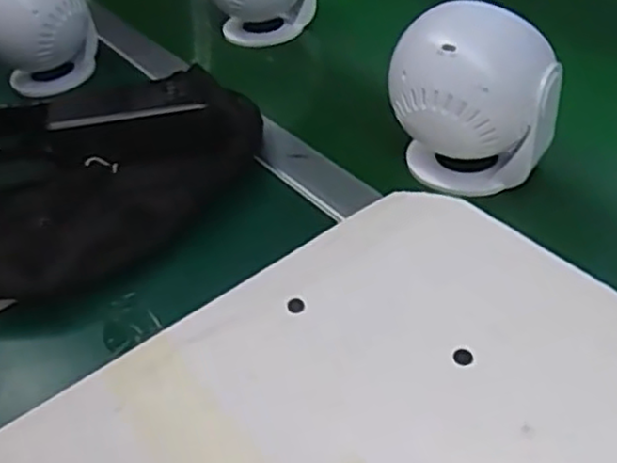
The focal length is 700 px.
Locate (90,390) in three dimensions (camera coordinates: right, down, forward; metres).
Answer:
(-0.124, 0.090, 0.396)

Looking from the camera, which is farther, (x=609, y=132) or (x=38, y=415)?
(x=609, y=132)

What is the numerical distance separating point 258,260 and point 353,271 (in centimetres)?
6.4

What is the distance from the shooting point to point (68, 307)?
44.4 centimetres

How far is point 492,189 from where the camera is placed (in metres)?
0.50

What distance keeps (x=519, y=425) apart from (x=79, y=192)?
33.7cm

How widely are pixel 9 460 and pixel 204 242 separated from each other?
0.18 metres

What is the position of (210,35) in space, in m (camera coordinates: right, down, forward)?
(-0.124, -0.246, 0.864)

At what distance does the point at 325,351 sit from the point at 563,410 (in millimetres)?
126

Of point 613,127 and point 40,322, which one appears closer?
point 40,322

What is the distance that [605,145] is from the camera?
1221 mm

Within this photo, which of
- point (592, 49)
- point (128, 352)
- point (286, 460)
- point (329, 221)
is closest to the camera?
point (286, 460)

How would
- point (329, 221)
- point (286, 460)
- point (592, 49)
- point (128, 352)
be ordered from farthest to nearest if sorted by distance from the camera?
point (592, 49)
point (329, 221)
point (128, 352)
point (286, 460)

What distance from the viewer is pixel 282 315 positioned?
430 mm

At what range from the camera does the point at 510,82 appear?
0.44 metres

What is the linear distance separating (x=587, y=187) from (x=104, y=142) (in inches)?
38.84

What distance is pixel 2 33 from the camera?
0.63 m

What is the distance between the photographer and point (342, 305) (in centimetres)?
43.1

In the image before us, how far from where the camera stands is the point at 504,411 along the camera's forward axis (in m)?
0.37

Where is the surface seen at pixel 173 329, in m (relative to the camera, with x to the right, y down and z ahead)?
(-0.083, 0.060, 0.426)

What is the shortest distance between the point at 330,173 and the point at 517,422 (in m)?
0.23

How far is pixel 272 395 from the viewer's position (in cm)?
38.8

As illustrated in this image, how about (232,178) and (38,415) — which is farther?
(232,178)
